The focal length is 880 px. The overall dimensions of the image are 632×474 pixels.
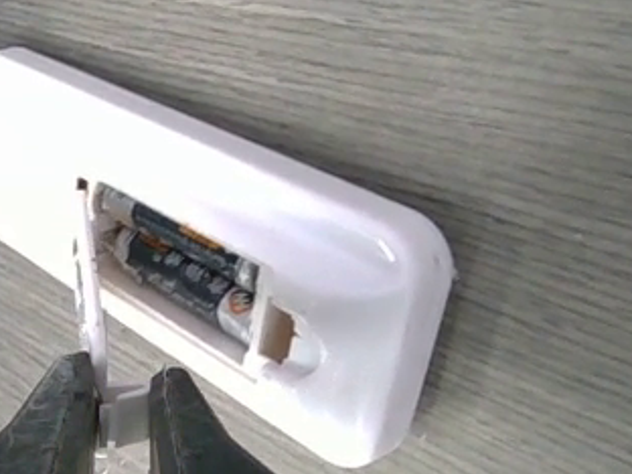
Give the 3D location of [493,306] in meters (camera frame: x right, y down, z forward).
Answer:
(0.029, 0.012, 0.156)

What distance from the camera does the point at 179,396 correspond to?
12.0 cm

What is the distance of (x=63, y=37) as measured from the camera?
0.206 meters

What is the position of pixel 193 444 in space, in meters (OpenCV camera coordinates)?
(-0.014, 0.024, 0.101)

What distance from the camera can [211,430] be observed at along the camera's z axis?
4.19 inches

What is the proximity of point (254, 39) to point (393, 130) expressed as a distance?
0.034 metres

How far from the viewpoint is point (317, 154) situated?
0.170 metres

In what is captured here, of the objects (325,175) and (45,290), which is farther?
(45,290)

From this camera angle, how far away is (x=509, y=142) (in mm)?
147

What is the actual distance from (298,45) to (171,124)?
0.030 m

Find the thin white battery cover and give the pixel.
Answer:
(96, 288)

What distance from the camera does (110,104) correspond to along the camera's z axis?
0.600ft

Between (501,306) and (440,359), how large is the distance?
0.016 meters

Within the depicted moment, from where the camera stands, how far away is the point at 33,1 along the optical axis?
0.686ft

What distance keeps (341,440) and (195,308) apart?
4.0 cm

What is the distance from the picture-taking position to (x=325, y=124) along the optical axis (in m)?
0.167

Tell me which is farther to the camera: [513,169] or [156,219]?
[156,219]

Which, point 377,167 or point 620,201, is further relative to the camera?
point 377,167
